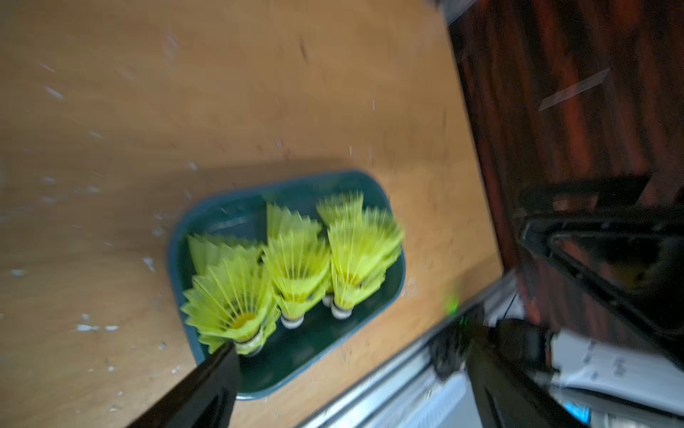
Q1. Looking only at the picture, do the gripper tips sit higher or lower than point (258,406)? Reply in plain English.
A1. In the picture, the gripper tips appear higher than point (258,406).

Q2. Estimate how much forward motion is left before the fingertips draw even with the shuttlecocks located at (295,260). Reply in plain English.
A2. Measured along the approach axis, the fingertips are short of the shuttlecocks located at (295,260) by 14.4 cm.

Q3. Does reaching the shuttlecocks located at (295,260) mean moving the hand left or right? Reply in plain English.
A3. With respect to the fingers, the shuttlecocks located at (295,260) is located on the left.

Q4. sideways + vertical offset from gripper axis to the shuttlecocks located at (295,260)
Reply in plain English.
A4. The alignment correction needed for the shuttlecocks located at (295,260) in the tool frame is 5.5 cm to the left and 6.5 cm down.

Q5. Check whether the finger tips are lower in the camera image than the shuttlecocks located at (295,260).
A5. Yes.

